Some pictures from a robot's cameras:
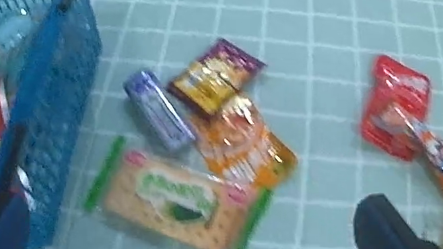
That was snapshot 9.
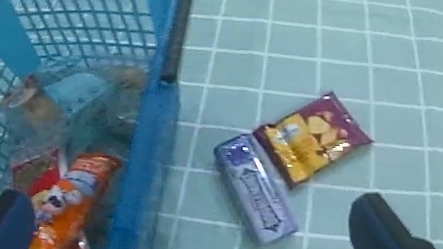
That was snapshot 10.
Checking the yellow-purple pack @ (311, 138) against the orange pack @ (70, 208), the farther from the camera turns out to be the yellow-purple pack.
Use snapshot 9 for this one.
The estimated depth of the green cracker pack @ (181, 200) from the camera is 286 mm.
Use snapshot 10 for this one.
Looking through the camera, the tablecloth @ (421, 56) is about 310 mm away.
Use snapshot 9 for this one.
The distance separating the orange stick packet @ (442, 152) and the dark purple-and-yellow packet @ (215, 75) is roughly 198 mm.
